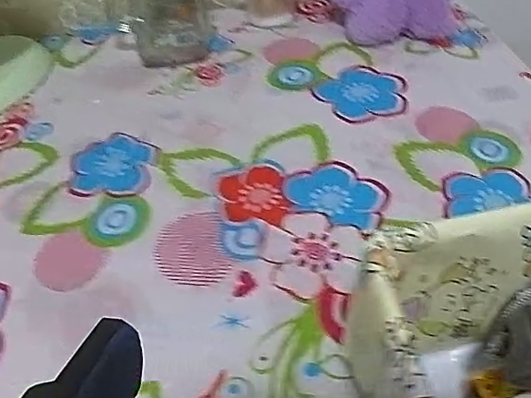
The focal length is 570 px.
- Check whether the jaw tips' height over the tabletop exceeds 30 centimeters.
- No.
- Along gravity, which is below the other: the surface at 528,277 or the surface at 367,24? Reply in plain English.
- It's the surface at 367,24.
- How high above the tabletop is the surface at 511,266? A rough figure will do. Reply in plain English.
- It's 7 centimeters up.
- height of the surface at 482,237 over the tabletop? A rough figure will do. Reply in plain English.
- It's 9 centimeters up.
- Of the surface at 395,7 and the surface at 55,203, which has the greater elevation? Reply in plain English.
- The surface at 395,7 is higher.
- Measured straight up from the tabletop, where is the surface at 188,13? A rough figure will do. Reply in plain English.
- Its height is 5 centimeters.
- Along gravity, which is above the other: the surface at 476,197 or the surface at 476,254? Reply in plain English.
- It's the surface at 476,254.
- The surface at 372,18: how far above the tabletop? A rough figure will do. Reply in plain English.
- Its height is 3 centimeters.
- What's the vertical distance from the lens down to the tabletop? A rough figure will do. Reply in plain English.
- The camera is at 26 centimeters.
